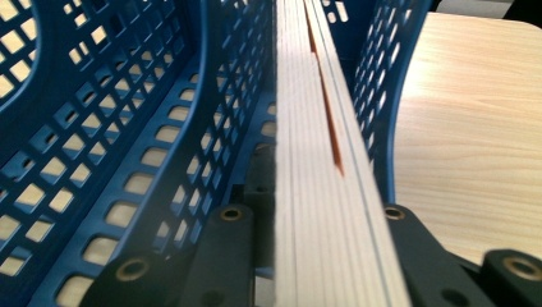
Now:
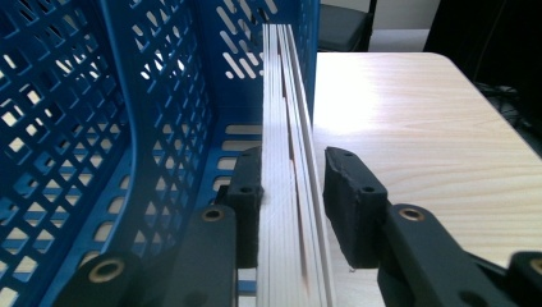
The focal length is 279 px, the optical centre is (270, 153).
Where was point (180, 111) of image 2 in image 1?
[245, 40]
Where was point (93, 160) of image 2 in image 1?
[146, 85]
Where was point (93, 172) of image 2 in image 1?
[145, 96]
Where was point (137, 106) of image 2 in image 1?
[211, 17]
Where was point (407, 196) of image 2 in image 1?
[470, 174]
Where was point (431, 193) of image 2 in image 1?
[498, 176]
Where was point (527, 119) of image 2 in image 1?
out of view
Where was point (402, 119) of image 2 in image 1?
[475, 92]
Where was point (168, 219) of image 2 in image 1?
[219, 151]
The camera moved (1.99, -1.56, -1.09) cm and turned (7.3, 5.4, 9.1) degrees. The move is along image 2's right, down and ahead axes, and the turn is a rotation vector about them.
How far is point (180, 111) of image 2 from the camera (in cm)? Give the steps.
In image 1: (245, 40)
Lens distortion: small
Corrected for the turn = (245, 40) rotated by (-7.3, -5.4, -9.1) degrees = (205, 85)
Shift in y = 85 - 111 = -26 px
Pixels from centre = 85 - 153 = -68 px
Depth = (focal length * move down - pixels from centre * move ahead) / shift = (279 * (-1.56) - (-68) * (-1.09)) / (-26) = (-435.24 - 74.12) / (-26) = -509.36 / (-26) = 19.6 cm
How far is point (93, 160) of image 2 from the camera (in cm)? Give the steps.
In image 1: (146, 85)
Lens distortion: small
Corrected for the turn = (146, 85) rotated by (-7.3, -5.4, -9.1) degrees = (109, 142)
Shift in y = 142 - 160 = -18 px
Pixels from centre = 142 - 153 = -11 px
Depth = (focal length * move down - pixels from centre * move ahead) / shift = (279 * (-1.56) - (-11) * (-1.09)) / (-18) = (-435.24 - 11.99) / (-18) = -447.23 / (-18) = 24.8 cm
